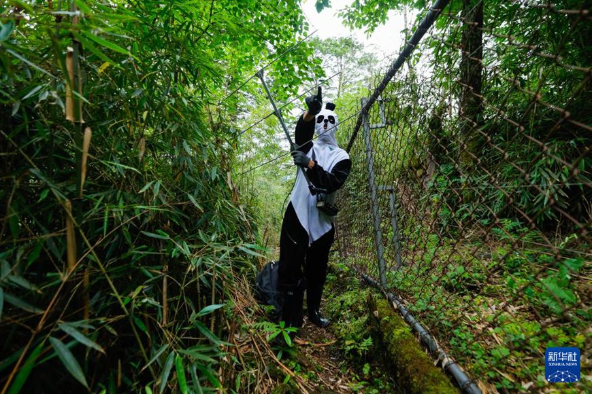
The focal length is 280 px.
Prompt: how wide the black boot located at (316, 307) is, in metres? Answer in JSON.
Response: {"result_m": 0.1}

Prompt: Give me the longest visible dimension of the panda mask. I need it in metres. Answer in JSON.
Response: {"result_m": 0.3}

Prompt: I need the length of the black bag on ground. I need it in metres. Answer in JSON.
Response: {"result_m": 0.4}

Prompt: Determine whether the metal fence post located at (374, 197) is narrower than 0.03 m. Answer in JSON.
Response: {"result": false}

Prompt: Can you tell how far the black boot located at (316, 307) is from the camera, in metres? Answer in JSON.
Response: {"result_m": 2.3}

